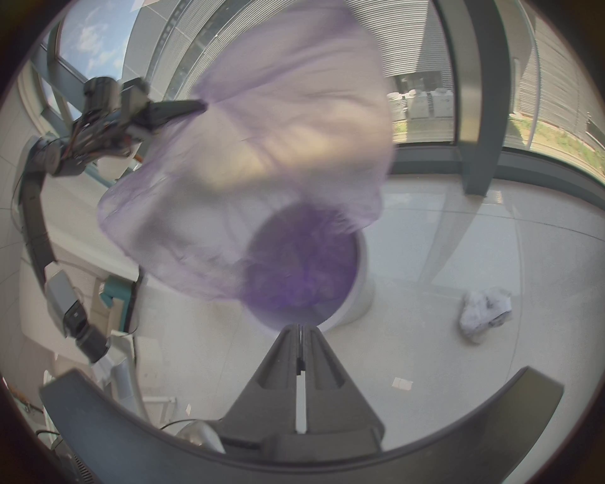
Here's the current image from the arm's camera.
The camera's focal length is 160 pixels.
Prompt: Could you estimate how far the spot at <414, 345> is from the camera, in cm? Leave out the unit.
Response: 26.2

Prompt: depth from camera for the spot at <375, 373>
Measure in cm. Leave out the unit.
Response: 27.6

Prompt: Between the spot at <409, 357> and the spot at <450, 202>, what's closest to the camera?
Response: spot at <409, 357>

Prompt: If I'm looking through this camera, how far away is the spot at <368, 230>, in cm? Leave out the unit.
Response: 43.2

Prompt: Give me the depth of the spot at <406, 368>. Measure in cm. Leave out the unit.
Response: 24.9

